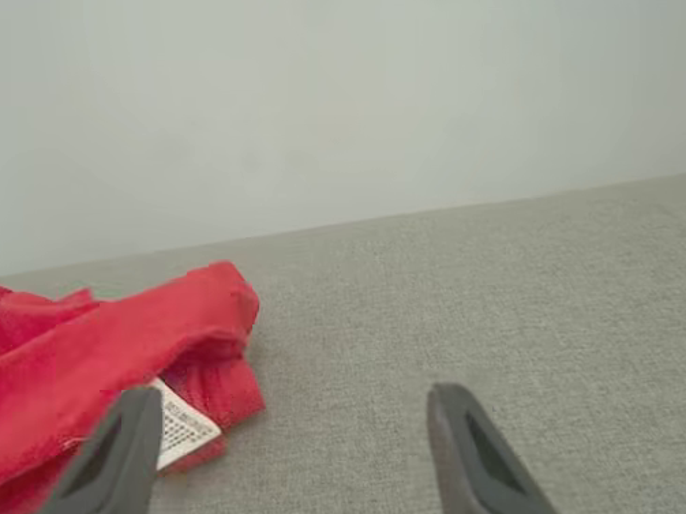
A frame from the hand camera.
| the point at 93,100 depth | 0.511 metres |
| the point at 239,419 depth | 0.228 metres |
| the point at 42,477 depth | 0.204 metres |
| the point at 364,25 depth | 0.495 metres |
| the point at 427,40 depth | 0.501 metres |
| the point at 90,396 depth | 0.210 metres |
